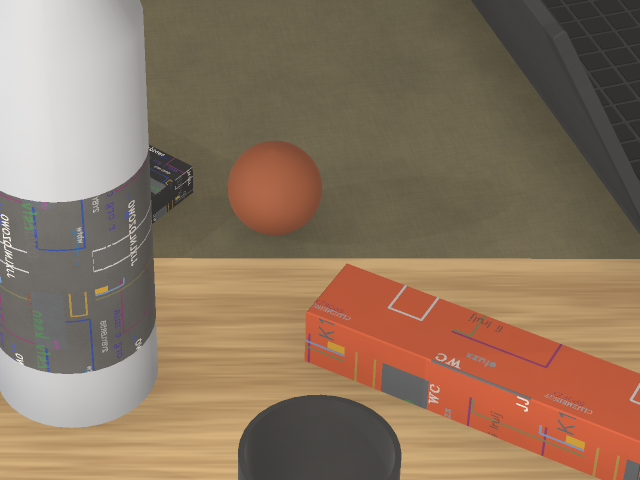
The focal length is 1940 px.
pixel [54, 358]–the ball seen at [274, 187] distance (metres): 0.187
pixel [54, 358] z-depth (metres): 0.998
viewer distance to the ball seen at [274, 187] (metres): 1.118
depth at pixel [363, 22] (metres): 1.331
